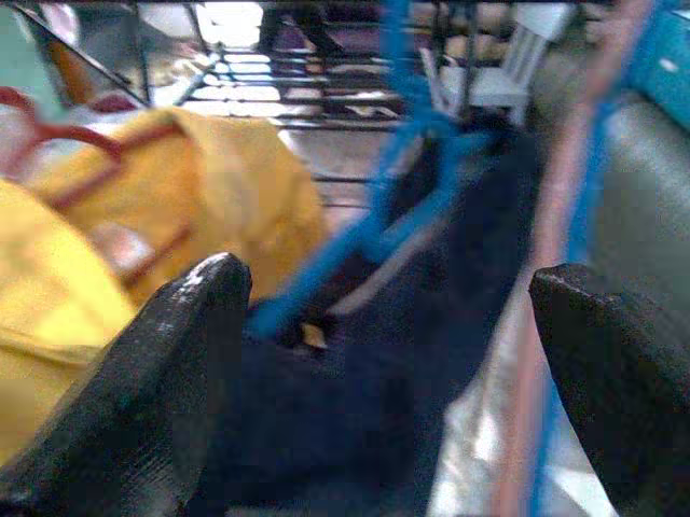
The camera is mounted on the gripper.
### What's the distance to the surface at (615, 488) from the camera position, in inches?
roughly 2.9 inches

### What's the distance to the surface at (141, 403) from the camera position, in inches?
roughly 2.3 inches

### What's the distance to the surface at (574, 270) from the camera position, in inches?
roughly 3.7 inches

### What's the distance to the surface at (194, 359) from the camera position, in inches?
roughly 2.8 inches

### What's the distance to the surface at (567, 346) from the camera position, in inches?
roughly 3.4 inches

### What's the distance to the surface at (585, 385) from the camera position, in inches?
roughly 3.2 inches

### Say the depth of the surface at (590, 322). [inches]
roughly 3.1 inches

